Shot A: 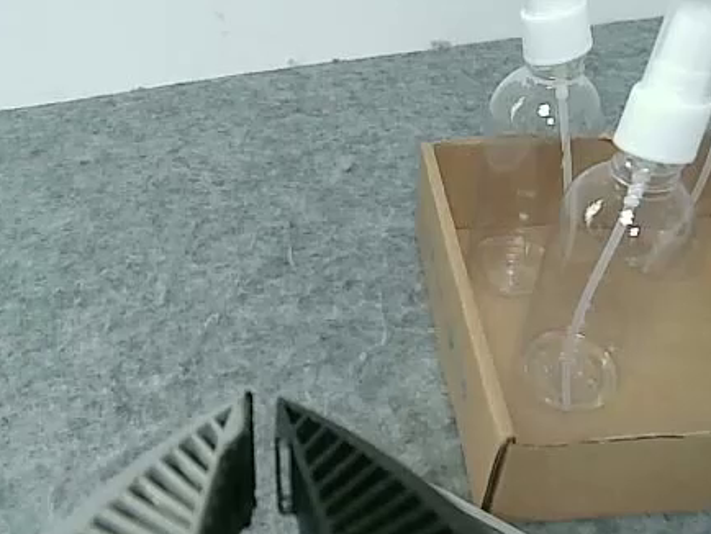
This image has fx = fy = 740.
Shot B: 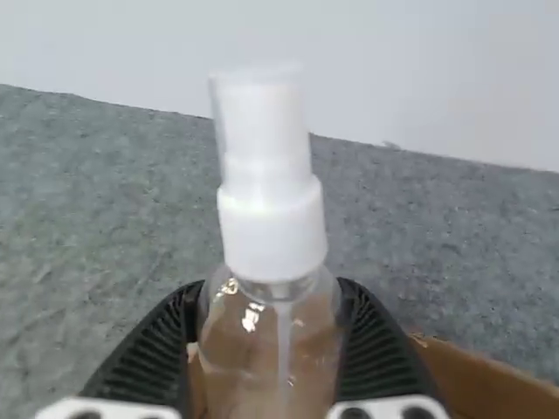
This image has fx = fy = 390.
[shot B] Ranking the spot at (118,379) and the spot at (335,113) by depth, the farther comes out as the spot at (335,113).
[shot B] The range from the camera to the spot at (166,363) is 86 millimetres.
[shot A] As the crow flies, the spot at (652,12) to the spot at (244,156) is 369 millimetres.
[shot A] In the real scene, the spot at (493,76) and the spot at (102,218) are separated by 282 millimetres, point to point.
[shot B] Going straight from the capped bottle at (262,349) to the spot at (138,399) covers 38 millimetres.
